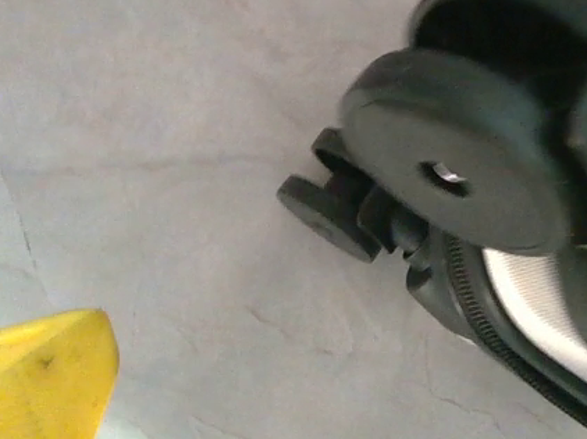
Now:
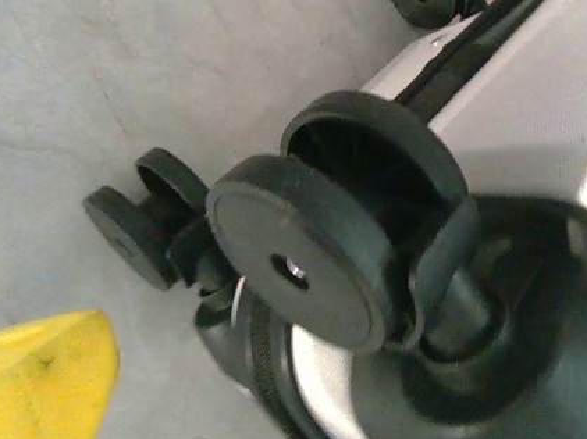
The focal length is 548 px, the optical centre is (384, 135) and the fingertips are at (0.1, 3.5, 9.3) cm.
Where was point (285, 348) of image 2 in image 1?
[484, 279]
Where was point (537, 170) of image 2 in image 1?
out of view
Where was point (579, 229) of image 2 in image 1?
out of view
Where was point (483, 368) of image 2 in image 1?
out of view
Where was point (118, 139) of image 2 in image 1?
[293, 132]
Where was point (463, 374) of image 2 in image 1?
out of view
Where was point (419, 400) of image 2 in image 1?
out of view
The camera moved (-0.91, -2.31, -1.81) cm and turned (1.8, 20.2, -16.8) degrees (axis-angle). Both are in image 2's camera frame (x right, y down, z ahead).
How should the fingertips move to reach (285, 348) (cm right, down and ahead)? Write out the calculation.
Same point in image 1: (484, 279)
Lens distortion: small
Corrected for the turn = (484, 279) rotated by (-1.8, -20.2, 16.8) degrees = (242, 294)
Parallax in y = 294 - 348 = -54 px
Pixels from centre = 294 - 135 = 159 px
Depth = (focal length * move down - pixels from centre * move ahead) / parallax = (548 * (-2.31) - 159 * (-1.81)) / (-54) = (-1265.88 - (-287.79)) / (-54) = -978.09 / (-54) = 18.1 cm
Right of the camera = (x - centre x) * depth / focal length = (285 - 384) * 18.1 / 548 = -3.3 cm
Down from the camera = (y - centre y) * depth / focal length = (348 - 135) * 18.1 / 548 = 7.0 cm
From the fingertips = (right, down, depth) - fingertips = (-3.3, 7.0, 18.1) - (0.1, 3.5, 9.3) = (-3.4, 3.5, 8.8) cm
Is that point where the fingertips would close? no
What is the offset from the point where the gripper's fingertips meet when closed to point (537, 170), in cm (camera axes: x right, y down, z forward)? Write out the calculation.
Same point in image 1: out of view, so can't triangulate
Estimated depth ≈ 16.2 cm
Right of the camera = (x - centre x) * depth / focal length = (537 - 384) * 16.2 / 548 = 4.5 cm
Down from the camera = (y - centre y) * depth / focal length = (170 - 135) * 16.2 / 548 = 1.0 cm
From the fingertips = (right, down, depth) - fingertips = (4.5, 1.0, 16.2) - (0.1, 3.5, 9.3) = (4.4, -2.5, 6.9) cm
Is that point where the fingertips would close? no
